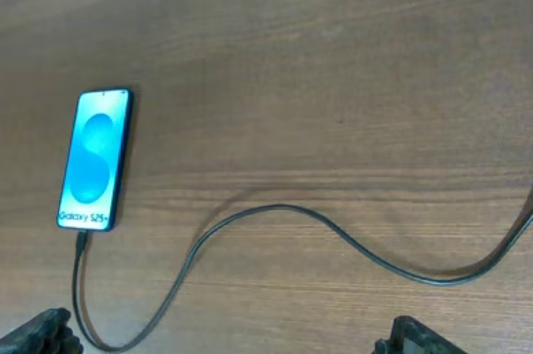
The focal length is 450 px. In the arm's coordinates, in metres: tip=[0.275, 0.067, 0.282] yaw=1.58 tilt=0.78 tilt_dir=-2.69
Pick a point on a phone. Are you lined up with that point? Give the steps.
Phone: pixel (91, 181)
Where the gripper would land if it went straight down: (374, 302)
Offset right in the image ~ -0.288 m
Offset up in the image ~ 0.121 m
Image right, in the arm's axes = (cos(yaw), sin(yaw)) = (cos(1.58), sin(1.58)) = (-0.009, 1.000)
Image up, in the arm's axes = (-sin(yaw), cos(yaw)) = (-1.000, -0.009)
Move = offset right * image right + offset up * image up = -0.288 * (-0.009, 1.000) + 0.121 * (-1.000, -0.009) = (-0.118, -0.289) m
Target = tip + move = (0.275, 0.067) + (-0.118, -0.289) = (0.157, -0.222) m
Length of the move = sqrt((-0.118)**2 + (-0.289)**2) = 0.312 m
Lined up (within 0.02 m)? 0.312 >= 0.02, so no
